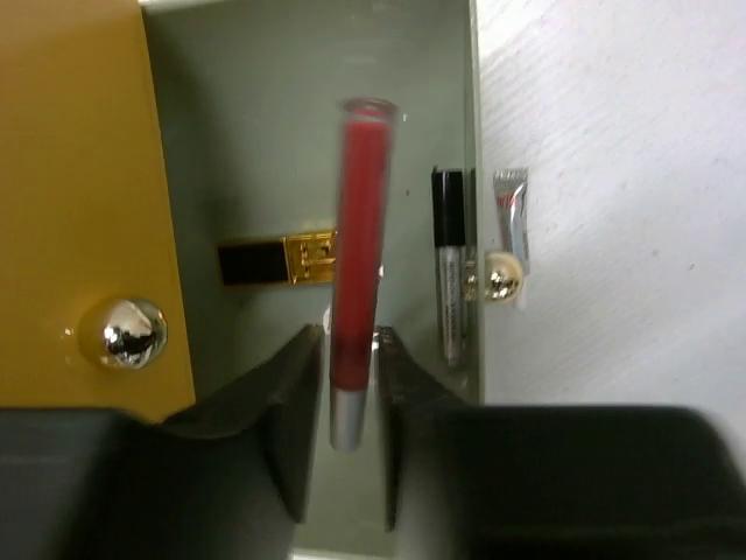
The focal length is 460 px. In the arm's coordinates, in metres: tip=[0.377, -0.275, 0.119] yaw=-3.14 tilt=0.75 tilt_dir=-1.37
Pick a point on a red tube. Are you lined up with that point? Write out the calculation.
Red tube: pixel (359, 233)
Where the gripper would land if it went straight down: (347, 335)
Offset right in the picture ≈ 0.007 m
Offset up in the picture ≈ 0.034 m
Picture right, in the arm's axes = (cos(yaw), sin(yaw)) = (cos(-3.14), sin(-3.14)) = (-1.000, -0.002)
Picture up, in the arm's axes = (-sin(yaw), cos(yaw)) = (0.002, -1.000)
Move = offset right × picture right + offset up × picture up = 0.007 × (-1.000, -0.002) + 0.034 × (0.002, -1.000) = (-0.007, -0.034) m
Target = tip + move = (0.377, -0.275) + (-0.007, -0.034) = (0.370, -0.309) m
Distance to move = √((-0.007)² + (-0.034)²) = 0.035 m
Lined up (within 0.02 m)? 0.035 ≥ 0.02, so no
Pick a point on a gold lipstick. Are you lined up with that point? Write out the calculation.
Gold lipstick: pixel (281, 260)
Where the gripper would land if it went straight down: (347, 335)
Offset right in the picture ≈ -0.047 m
Offset up in the picture ≈ 0.017 m
Picture right, in the arm's axes = (cos(yaw), sin(yaw)) = (cos(-3.14), sin(-3.14)) = (-1.000, -0.002)
Picture up, in the arm's axes = (-sin(yaw), cos(yaw)) = (0.002, -1.000)
Move = offset right × picture right + offset up × picture up = -0.047 × (-1.000, -0.002) + 0.017 × (0.002, -1.000) = (0.047, -0.017) m
Target = tip + move = (0.377, -0.275) + (0.047, -0.017) = (0.424, -0.292) m
Distance to move = √(0.047² + (-0.017)²) = 0.050 m
Lined up (within 0.02 m)? 0.050 ≥ 0.02, so no
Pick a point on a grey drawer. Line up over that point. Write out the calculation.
Grey drawer: pixel (234, 140)
Where the gripper would land if it went straight down: (347, 335)
Offset right in the picture ≈ -0.070 m
Offset up in the picture ≈ 0.073 m
Picture right, in the arm's axes = (cos(yaw), sin(yaw)) = (cos(-3.14), sin(-3.14)) = (-1.000, -0.002)
Picture up, in the arm's axes = (-sin(yaw), cos(yaw)) = (0.002, -1.000)
Move = offset right × picture right + offset up × picture up = -0.070 × (-1.000, -0.002) + 0.073 × (0.002, -1.000) = (0.070, -0.073) m
Target = tip + move = (0.377, -0.275) + (0.070, -0.073) = (0.447, -0.348) m
Distance to move = √(0.070² + (-0.073)²) = 0.101 m
Lined up to begin with (within 0.02 m)? 0.101 ≥ 0.02, so no
